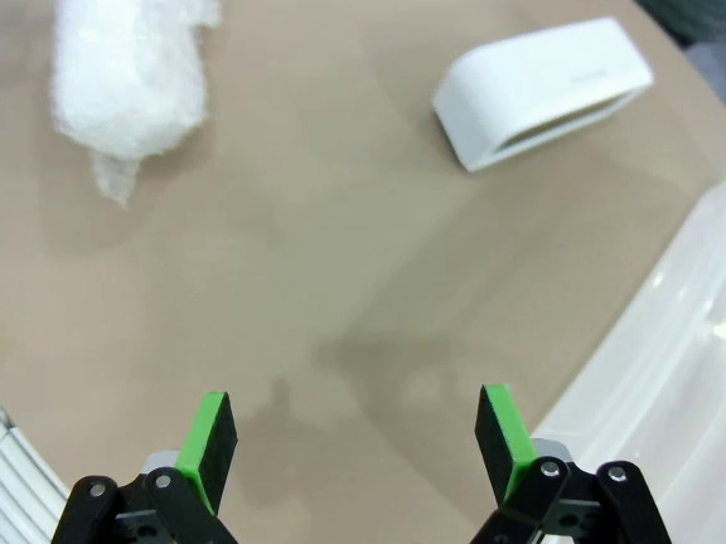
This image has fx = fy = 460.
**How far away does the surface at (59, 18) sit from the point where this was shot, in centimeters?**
The surface at (59, 18) lies at roughly 18 centimeters from the camera.

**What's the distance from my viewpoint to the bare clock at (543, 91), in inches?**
The camera is separated from the bare clock at (543, 91) by 8 inches.

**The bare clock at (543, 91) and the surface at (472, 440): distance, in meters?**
The Euclidean distance from the bare clock at (543, 91) to the surface at (472, 440) measures 0.20 meters.

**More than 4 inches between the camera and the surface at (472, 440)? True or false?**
True

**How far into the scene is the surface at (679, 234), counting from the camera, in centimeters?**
The range from the camera to the surface at (679, 234) is 28 centimeters.

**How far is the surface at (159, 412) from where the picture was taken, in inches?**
Measured from the camera, the surface at (159, 412) is 10 inches away.

